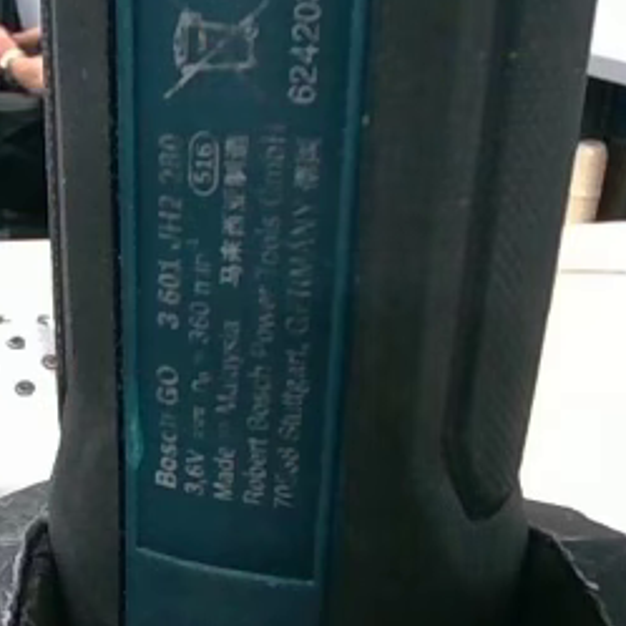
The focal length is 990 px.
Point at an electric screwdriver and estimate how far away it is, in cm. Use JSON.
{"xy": [325, 13], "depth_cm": 5.6}
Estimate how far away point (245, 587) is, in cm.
6.7
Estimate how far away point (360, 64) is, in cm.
5.6
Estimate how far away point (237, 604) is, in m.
0.07
